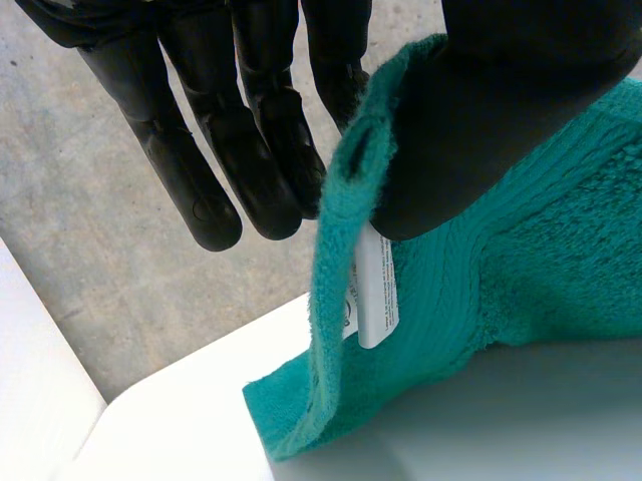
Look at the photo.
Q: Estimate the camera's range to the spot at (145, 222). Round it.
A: About 0.55 metres.
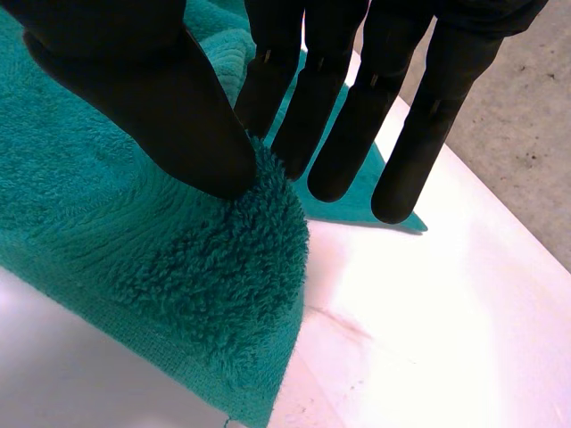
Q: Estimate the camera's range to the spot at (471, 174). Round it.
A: About 0.57 metres.
